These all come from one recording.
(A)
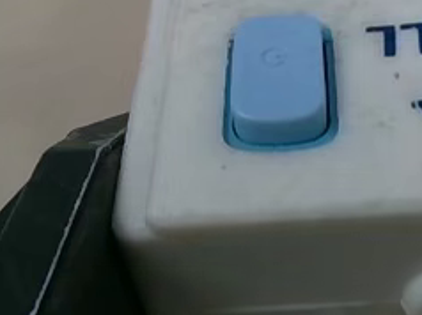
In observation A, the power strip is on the right.
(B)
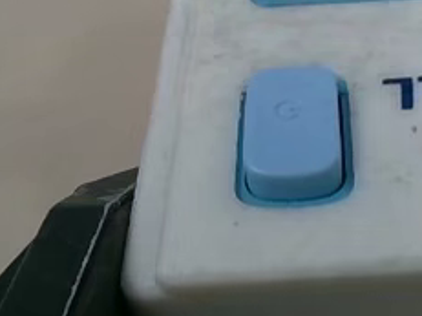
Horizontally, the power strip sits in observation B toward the right.
